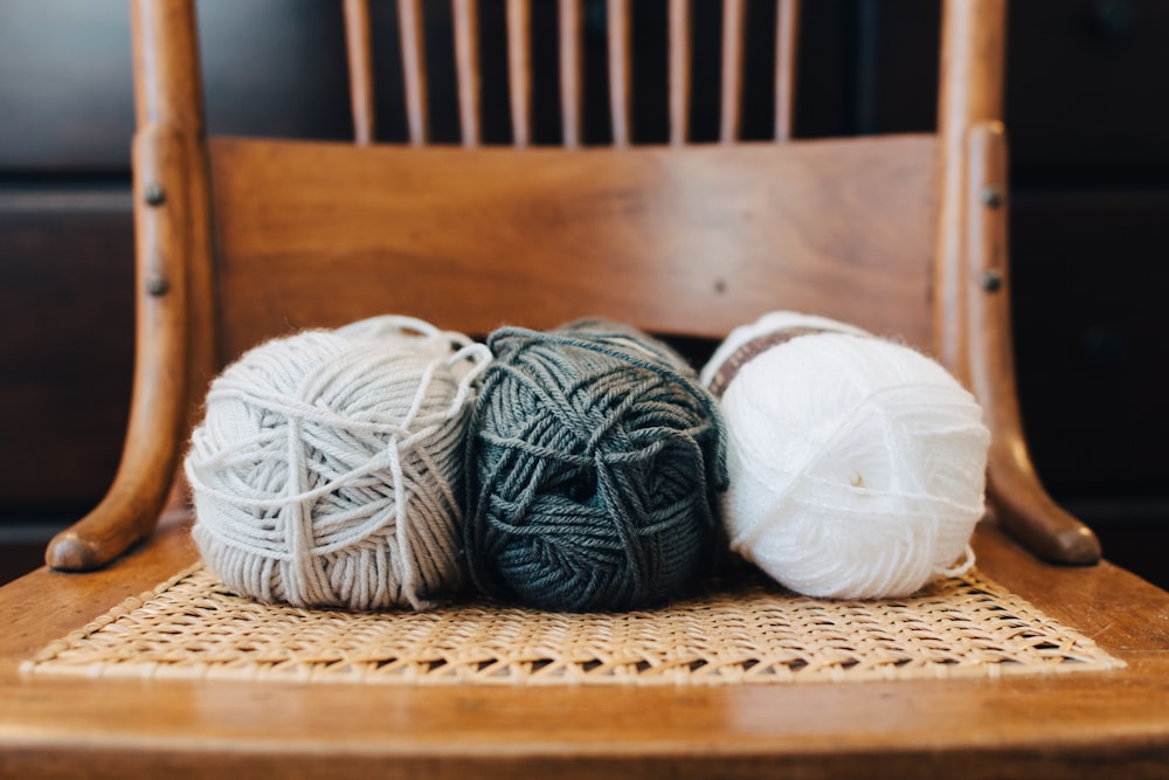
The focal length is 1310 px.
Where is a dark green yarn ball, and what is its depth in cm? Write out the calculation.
Pixel: (590, 470)
Opposite edges: (588, 321), (595, 608)
Span in pixels = √((595 − 588)² + (608 − 321)²) = 287 px
Physical span ≈ 9.3 cm
Depth = focal length × physical span ÷ span in pixels = 1310 × 9.3 ÷ 287 = 42.4 cm
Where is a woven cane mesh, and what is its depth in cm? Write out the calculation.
Pixel: (573, 641)
Opposite edges: (25, 665), (1088, 641)
Span in pixels = √((1088 − 25)² + (665 − 641)²) = 1063 px
Physical span ≈ 31.9 cm
Depth = focal length × physical span ÷ span in pixels = 1310 × 31.9 ÷ 1063 = 39.3 cm
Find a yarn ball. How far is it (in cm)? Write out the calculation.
Pixel: (338, 467)
Opposite edges: (235, 591), (445, 333)
Span in pixels = √((445 − 235)² + (591 − 333)²) = 333 px
Physical span ≈ 10.8 cm
Depth = focal length × physical span ÷ span in pixels = 1310 × 10.8 ÷ 333 = 42.5 cm
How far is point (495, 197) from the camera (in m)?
0.60
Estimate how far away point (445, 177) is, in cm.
59.6
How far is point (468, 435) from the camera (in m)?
0.44
